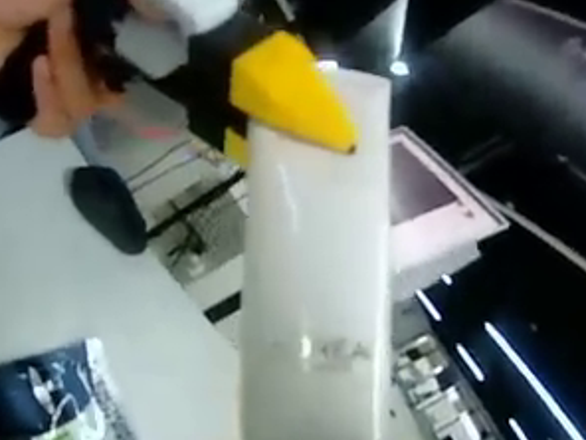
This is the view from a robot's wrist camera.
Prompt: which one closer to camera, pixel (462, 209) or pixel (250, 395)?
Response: pixel (250, 395)

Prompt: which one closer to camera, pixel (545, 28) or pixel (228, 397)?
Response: pixel (228, 397)

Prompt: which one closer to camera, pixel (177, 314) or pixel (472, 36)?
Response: pixel (177, 314)

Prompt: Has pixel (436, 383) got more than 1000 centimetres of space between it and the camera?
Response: No.

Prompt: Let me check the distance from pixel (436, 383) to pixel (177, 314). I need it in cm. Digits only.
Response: 537.0

